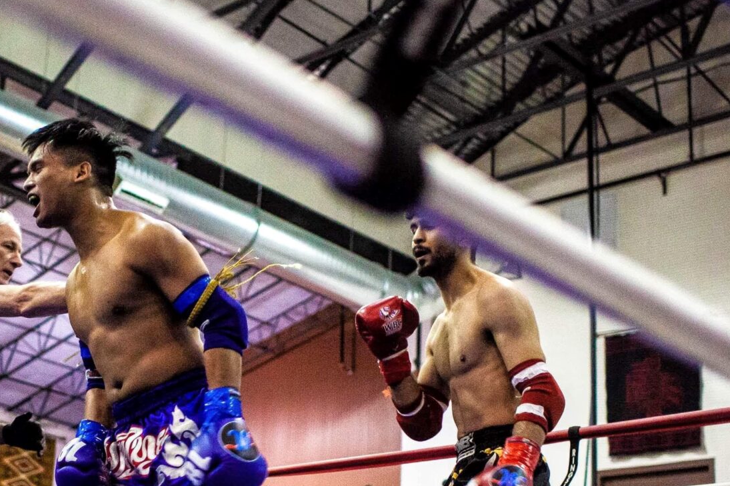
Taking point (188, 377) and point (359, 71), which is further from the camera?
point (359, 71)

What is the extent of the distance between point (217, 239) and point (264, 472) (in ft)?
29.4

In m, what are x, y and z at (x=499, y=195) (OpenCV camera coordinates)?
(0.08, -0.03, 0.80)

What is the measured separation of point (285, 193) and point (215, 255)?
4.27ft

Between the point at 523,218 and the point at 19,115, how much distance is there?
31.0 feet

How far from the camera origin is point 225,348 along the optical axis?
2226 mm

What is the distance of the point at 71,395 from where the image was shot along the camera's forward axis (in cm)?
1798

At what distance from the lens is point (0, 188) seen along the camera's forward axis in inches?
471

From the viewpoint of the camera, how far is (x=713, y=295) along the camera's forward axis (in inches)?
499

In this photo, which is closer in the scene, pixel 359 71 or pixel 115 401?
pixel 115 401

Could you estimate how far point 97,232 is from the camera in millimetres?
2402

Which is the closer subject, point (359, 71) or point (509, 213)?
point (509, 213)

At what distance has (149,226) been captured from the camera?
7.58ft

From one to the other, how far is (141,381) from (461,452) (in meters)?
0.72

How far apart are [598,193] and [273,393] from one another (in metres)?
5.53

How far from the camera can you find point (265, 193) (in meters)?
14.0

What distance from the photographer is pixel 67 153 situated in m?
2.44

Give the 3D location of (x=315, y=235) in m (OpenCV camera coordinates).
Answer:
(-0.53, -0.07, 12.96)

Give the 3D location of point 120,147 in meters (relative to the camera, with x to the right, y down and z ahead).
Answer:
(-0.51, -0.20, 2.55)

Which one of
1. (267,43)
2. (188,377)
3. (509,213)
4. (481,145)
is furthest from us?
(481,145)

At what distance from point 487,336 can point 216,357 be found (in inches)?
26.2

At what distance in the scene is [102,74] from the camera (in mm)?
11907

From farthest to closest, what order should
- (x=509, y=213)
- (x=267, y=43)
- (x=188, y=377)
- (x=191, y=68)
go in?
(x=267, y=43) → (x=188, y=377) → (x=509, y=213) → (x=191, y=68)
